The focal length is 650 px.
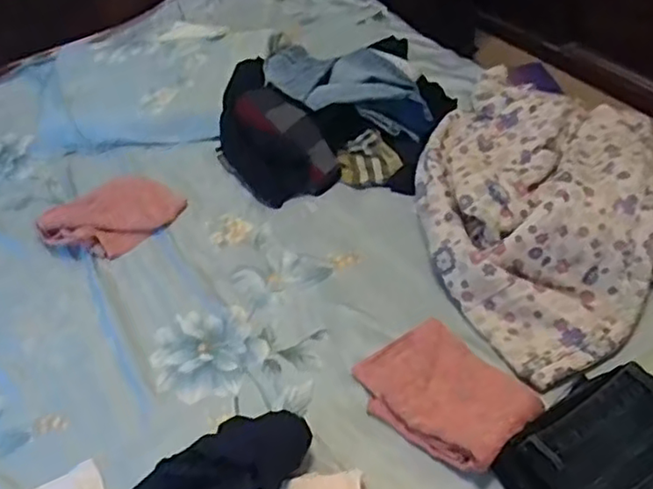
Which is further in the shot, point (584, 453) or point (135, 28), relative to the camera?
point (135, 28)

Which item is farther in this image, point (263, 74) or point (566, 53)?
point (566, 53)

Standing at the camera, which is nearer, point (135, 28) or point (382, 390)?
point (382, 390)

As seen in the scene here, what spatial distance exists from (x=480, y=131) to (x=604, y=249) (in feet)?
1.300

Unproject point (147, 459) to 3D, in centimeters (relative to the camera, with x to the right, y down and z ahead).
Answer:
(-27.6, 33.2, 100.1)

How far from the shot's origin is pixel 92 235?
1.311 m

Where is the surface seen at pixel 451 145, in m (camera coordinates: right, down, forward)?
(0.261, -0.206, 1.356)

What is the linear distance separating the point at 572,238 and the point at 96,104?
1097 millimetres

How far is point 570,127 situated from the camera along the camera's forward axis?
50.12 inches

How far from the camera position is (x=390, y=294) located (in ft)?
3.792

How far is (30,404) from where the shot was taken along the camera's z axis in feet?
3.567

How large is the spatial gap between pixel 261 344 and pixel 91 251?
17.35 inches

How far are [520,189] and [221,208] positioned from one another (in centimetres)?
62.0

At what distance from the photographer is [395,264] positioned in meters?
1.243

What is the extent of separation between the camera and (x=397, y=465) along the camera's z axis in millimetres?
974

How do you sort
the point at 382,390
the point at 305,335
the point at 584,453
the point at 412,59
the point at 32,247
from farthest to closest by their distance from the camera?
the point at 412,59 > the point at 32,247 > the point at 305,335 > the point at 382,390 > the point at 584,453

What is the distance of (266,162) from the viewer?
1357 millimetres

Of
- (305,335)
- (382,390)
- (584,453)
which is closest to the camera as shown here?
(584,453)

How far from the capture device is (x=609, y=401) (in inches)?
34.46

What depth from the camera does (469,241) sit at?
112.5 centimetres

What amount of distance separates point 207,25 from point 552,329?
1.277 m

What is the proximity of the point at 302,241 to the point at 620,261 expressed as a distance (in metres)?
0.592

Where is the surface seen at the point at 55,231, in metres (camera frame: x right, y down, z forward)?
(-0.542, -0.025, 1.300)
